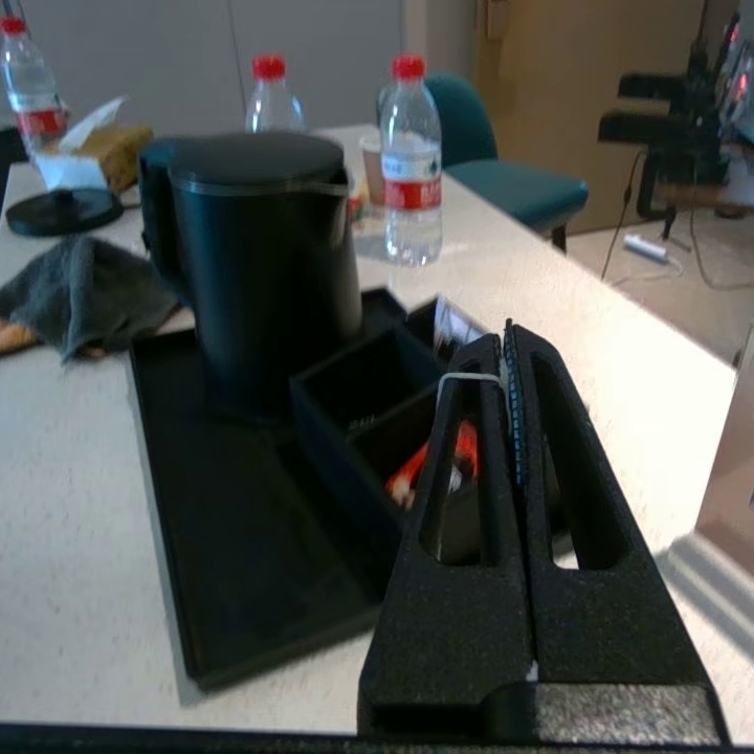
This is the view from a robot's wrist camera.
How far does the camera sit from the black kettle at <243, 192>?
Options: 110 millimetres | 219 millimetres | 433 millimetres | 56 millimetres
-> 433 millimetres
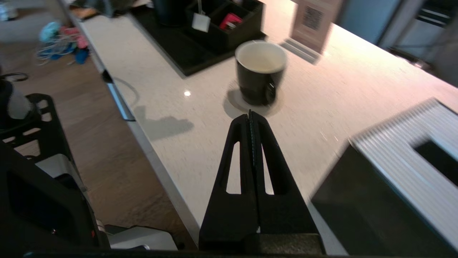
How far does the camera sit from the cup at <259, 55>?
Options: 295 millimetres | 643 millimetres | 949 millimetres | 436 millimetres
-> 436 millimetres
